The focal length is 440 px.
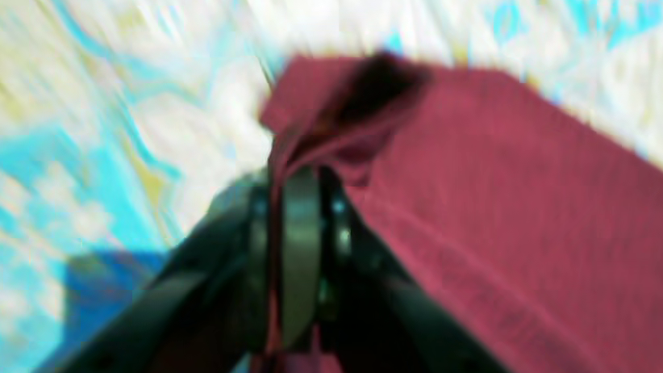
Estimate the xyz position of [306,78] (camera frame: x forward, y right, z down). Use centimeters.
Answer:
(22.2, -1.3, -5.3)

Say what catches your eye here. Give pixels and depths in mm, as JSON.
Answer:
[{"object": "t-shirt", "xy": [537, 211], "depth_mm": 230}]

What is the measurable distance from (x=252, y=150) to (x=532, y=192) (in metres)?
0.14

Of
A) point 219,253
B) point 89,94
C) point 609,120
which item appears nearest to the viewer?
point 219,253

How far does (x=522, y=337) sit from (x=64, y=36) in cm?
25.2

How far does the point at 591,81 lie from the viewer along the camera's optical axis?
0.28 metres

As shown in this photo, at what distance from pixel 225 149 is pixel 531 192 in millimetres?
154

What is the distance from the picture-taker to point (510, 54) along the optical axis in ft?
0.87

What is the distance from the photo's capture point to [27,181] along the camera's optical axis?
0.17 metres

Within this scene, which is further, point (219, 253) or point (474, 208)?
point (474, 208)

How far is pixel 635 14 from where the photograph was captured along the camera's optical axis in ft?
0.99

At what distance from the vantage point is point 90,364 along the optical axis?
57mm

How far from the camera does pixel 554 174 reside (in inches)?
9.36

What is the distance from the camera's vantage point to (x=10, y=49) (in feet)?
0.61

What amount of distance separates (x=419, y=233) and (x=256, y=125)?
0.09 m

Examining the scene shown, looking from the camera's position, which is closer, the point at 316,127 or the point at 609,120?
the point at 316,127

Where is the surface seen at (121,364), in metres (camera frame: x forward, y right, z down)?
(0.057, -0.030, 0.025)

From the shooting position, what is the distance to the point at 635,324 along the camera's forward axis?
22.9 centimetres
